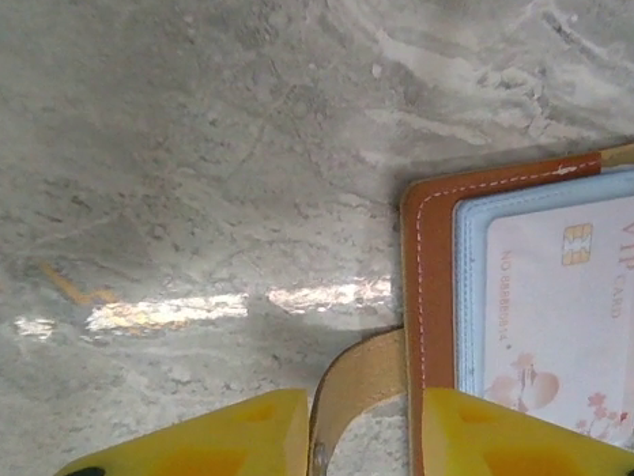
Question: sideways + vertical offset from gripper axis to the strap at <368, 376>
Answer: 0.1 centimetres to the right; 3.0 centimetres down

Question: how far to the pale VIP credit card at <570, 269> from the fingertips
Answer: 8.0 centimetres

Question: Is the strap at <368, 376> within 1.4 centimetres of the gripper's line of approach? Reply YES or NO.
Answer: NO

